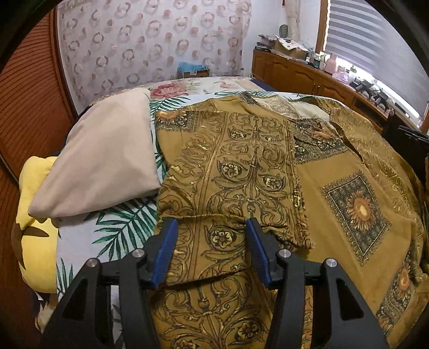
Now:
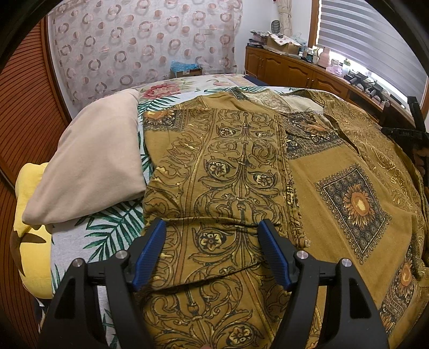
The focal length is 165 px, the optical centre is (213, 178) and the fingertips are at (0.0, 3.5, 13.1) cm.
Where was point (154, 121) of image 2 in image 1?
[166, 120]
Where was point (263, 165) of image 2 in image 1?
[273, 168]
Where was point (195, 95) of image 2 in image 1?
[206, 97]
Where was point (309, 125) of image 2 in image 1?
[316, 132]
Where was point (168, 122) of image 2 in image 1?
[180, 122]
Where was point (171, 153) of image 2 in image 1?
[185, 153]
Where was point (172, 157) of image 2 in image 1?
[186, 156]
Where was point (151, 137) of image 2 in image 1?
[163, 137]
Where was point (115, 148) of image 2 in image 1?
[130, 146]
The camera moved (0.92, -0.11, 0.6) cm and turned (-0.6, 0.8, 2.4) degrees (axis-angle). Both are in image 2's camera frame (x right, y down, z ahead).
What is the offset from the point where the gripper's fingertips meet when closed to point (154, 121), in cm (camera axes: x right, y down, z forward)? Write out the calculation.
In image 1: (166, 120)
Lens distortion: small
Corrected for the turn = (166, 120) rotated by (0.6, -0.8, -2.4) degrees = (161, 120)
Shift in x = 161 − 154 = 7 px, too small to triangulate
Depth ≈ 20.3 cm
Right of the camera ≈ -7.9 cm
Down from the camera ≈ -7.7 cm
From the fingertips = (right, down, depth) − fingertips = (-7.9, -7.7, 20.3) − (0.0, 3.5, 13.1) = (-7.9, -11.2, 7.2) cm
Between the fingers? no
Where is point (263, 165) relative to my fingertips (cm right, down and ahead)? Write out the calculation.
In image 1: (273, 168)
Lens distortion: small
Corrected for the turn = (273, 168) rotated by (0.6, -0.8, -2.4) degrees = (270, 164)
Shift in x = 270 − 263 = 7 px, too small to triangulate
Depth ≈ 15.8 cm
Right of the camera ≈ 5.0 cm
Down from the camera ≈ -1.3 cm
From the fingertips = (right, down, depth) − fingertips = (5.0, -1.3, 15.8) − (0.0, 3.5, 13.1) = (5.0, -4.8, 2.7) cm
Between the fingers? no
